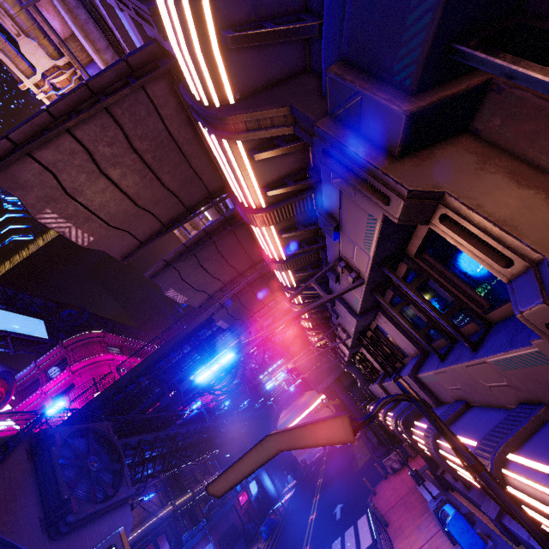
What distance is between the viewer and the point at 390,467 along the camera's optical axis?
19.3 m

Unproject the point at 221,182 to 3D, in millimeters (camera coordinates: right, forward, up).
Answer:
(-1602, 8336, 2800)

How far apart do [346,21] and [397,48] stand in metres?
0.45

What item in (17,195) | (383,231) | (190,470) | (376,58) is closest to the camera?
(376,58)

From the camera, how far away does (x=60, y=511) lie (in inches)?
445

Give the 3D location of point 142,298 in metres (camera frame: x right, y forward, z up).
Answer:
(-36.91, 76.94, -6.85)

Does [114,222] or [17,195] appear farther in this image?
[114,222]

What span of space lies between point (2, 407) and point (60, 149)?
4521 centimetres

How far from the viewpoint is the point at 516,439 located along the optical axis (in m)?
2.60

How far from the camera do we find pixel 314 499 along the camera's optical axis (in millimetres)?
29406

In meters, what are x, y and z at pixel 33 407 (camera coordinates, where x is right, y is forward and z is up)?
(-35.54, 40.41, -19.63)

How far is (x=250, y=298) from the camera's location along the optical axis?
15.5 m

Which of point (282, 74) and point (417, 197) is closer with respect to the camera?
point (417, 197)

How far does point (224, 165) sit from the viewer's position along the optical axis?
146 inches

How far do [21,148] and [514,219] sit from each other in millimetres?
7224

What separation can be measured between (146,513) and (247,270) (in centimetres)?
3792

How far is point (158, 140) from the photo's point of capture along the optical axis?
6473 millimetres

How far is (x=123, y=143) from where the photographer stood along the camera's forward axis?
6.12 metres

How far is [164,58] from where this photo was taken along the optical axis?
5.23 m

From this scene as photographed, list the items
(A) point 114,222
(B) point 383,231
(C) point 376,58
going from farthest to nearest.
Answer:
(A) point 114,222, (B) point 383,231, (C) point 376,58

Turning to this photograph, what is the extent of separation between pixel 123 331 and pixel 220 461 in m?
36.5

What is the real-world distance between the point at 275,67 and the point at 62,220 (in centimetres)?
630

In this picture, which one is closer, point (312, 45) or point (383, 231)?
point (312, 45)
